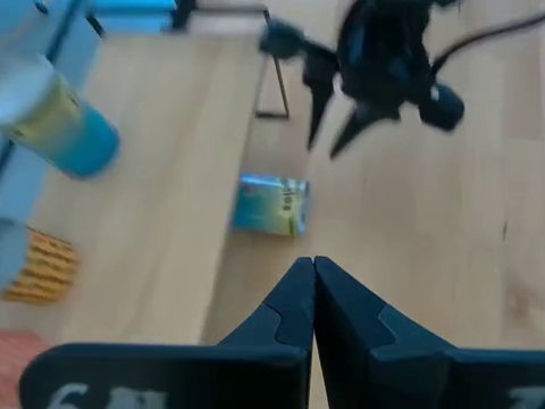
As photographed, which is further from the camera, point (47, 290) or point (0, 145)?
point (0, 145)

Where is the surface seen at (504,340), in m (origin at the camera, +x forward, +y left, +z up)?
(0.377, -0.243, -0.142)

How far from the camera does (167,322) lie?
0.293m

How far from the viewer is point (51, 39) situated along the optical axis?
199.3 cm

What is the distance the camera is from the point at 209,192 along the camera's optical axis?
1.078 ft

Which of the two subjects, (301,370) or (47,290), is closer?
(301,370)

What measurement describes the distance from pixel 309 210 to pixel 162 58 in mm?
242

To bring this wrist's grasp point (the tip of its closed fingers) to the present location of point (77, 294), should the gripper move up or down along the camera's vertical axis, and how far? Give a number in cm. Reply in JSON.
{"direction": "down", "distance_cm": 5.7}

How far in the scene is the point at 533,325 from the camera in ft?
1.239

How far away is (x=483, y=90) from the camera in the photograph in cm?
48.5

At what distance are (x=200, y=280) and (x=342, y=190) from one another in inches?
9.23

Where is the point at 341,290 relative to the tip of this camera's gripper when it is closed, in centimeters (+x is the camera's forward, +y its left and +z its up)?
(-2.9, -0.4, 0.1)

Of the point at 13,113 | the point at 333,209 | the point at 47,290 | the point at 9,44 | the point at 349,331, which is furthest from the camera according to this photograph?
the point at 9,44

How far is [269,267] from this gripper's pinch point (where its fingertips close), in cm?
34.0

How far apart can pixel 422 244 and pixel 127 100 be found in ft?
1.191

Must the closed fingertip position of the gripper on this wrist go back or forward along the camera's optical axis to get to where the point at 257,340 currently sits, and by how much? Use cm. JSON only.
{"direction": "back", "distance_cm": 5.0}

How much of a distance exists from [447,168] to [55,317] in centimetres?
45.0

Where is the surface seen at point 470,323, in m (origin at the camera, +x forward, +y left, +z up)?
(0.388, -0.213, -0.127)

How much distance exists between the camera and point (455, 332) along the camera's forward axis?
387mm

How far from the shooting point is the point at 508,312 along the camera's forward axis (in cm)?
38.5

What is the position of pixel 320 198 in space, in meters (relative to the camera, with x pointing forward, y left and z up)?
(0.466, -0.061, 0.008)

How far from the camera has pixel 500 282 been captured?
398 mm

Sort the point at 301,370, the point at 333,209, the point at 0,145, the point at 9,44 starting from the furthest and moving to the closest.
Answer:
the point at 9,44 > the point at 0,145 > the point at 333,209 > the point at 301,370

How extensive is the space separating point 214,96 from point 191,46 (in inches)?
2.91

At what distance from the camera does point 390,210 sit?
1.464 feet

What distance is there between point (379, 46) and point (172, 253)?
0.756ft

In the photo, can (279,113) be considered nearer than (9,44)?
Yes
